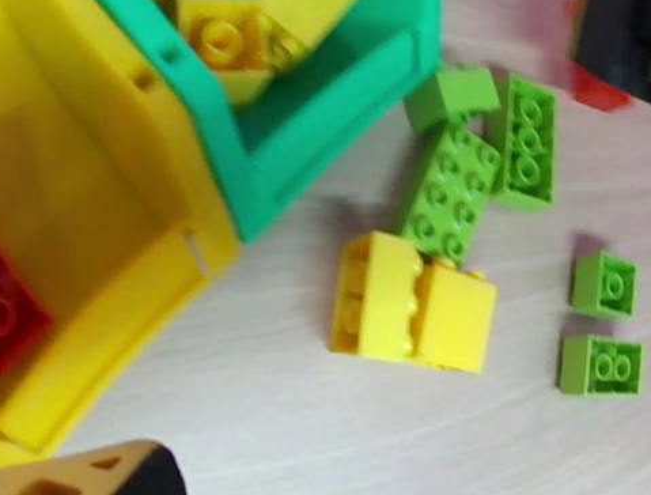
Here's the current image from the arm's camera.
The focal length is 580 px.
Is the camera closer to the containers at <284, 165> than to point <542, 206>?
Answer: Yes.
What distance is there between point <542, 206> and the containers at <284, 165>? No need to be exact.
Answer: 0.14 metres.
the depth at point <142, 480>? No need to be exact.
Answer: 0.08 metres.
Is point <229, 347> less than 0.1 metres from the camera?
Answer: No.
Range to point <454, 246>? No need to be exact.
Answer: 0.25 metres.
Camera-to-point <549, 151> range? No need to be exact.
Answer: 0.27 metres.
How far off is point <454, 246> from point <326, 336>? No need to be exact.
Answer: 0.07 metres.
